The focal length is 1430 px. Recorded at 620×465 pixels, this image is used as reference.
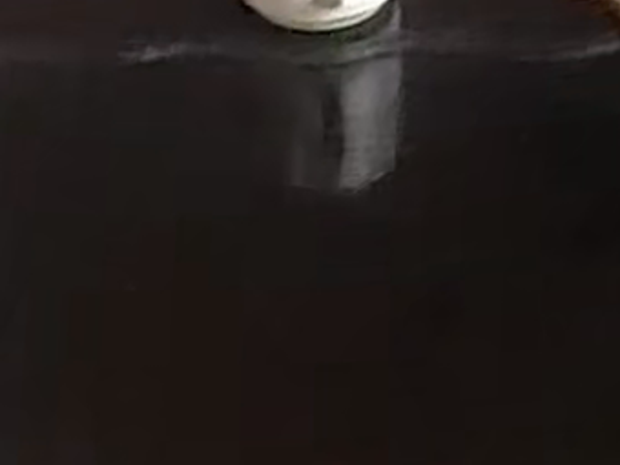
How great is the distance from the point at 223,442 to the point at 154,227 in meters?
0.098

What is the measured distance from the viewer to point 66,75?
61.3 centimetres

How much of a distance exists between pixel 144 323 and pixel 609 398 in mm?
196

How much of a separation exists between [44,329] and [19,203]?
5.7 cm

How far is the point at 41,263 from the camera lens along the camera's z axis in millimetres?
623

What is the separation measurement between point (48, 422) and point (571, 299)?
23.0 cm

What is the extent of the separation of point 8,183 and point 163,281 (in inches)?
3.20

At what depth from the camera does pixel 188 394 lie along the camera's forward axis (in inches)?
24.29

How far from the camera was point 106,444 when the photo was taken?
2.036ft

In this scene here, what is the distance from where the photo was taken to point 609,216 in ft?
1.884

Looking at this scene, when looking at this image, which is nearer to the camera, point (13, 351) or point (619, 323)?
point (619, 323)

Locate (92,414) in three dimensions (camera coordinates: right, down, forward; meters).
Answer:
(-0.096, 0.080, 0.622)

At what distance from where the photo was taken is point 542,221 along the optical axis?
0.596 metres

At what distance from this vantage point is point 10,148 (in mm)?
618

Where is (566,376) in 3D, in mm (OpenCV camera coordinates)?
(102, 58, 583)

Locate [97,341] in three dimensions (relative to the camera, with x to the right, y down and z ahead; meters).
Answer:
(-0.093, 0.048, 0.622)

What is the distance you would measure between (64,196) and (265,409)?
12.7 centimetres

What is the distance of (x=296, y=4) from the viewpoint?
21.70 inches

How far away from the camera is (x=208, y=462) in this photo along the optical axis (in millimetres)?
614
